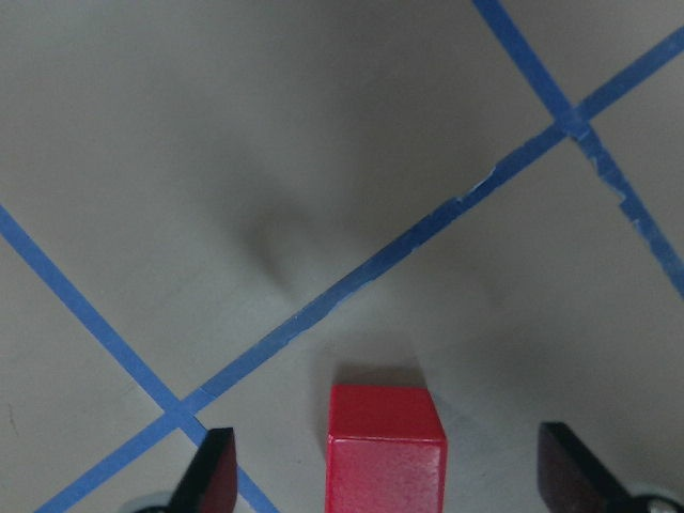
Follow the gripper's pointing line: does it get within 40 mm of the red block @ 385,442?
Yes.
Along the gripper's pointing direction, how far is the fingertip plane from the red block @ 385,442?
About 32 mm.
